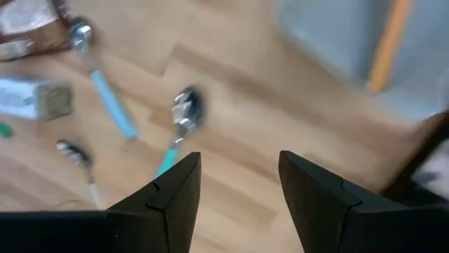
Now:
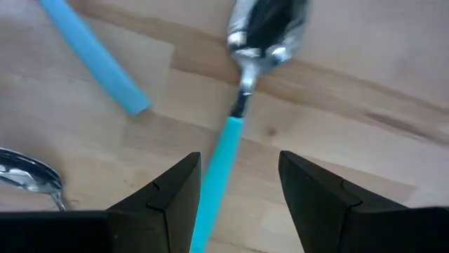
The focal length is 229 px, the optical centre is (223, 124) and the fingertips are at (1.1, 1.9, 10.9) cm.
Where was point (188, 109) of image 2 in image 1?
[153, 140]
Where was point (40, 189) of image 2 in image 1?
[81, 163]
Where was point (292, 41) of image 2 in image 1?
[196, 117]
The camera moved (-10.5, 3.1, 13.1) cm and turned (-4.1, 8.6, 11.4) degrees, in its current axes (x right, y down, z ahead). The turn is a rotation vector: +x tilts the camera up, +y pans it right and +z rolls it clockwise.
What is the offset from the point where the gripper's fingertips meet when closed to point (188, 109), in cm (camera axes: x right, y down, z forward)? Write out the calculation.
Match in image 1: (153, 140)
Lens distortion: small
Corrected for the turn = (153, 140) rotated by (4.1, -8.6, -11.4) degrees = (117, 142)
Shift in x = 117 - 188 = -71 px
Pixels from centre = 117 - 223 = -106 px
Depth = (focal length × move right - pixels from centre × move ahead) / shift = (229 × (-10.5) - (-106) × 13.1) / (-71) = (-2404.5 - (-1388.6)) / (-71) = -1015.9 / (-71) = 14.3 cm
Right of the camera = (x - centre x) × depth / focal length = (188 - 223) × 14.3 / 229 = -2.2 cm
Down from the camera = (y - centre y) × depth / focal length = (109 - 124) × 14.3 / 229 = -0.9 cm
Offset = (right, down, depth) - fingertips = (-2.2, -0.9, 14.3) - (1.1, 1.9, 10.9) = (-3.3, -2.8, 3.4) cm
Between the fingers? no
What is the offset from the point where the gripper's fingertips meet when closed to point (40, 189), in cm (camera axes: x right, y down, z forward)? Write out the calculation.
Match in image 1: (81, 163)
Lens distortion: small
Corrected for the turn = (81, 163) rotated by (4.1, -8.6, -11.4) degrees = (41, 183)
Shift in y = 183 - 189 = -6 px, too small to triangulate
Estimated depth ≈ 15.3 cm
Right of the camera ≈ -12.4 cm
Down from the camera ≈ 4.4 cm
Offset = (right, down, depth) - fingertips = (-12.4, 4.4, 15.3) - (1.1, 1.9, 10.9) = (-13.5, 2.5, 4.4) cm
Between the fingers? no
